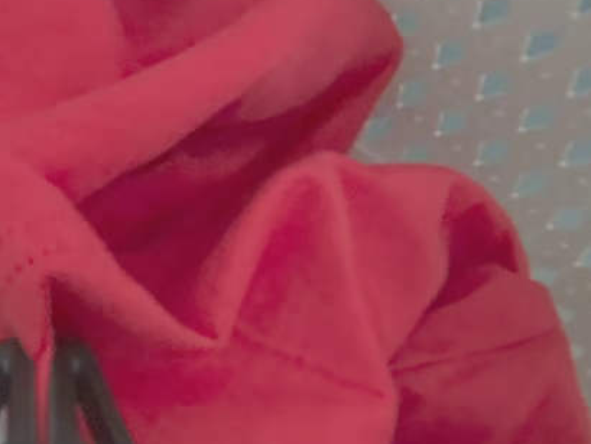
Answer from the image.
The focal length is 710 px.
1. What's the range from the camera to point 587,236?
0.17 meters.
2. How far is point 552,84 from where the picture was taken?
0.16 meters.
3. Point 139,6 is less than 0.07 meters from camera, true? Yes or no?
No.
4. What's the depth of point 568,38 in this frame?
0.15 meters.
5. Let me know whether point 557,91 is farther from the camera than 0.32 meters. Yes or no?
No.
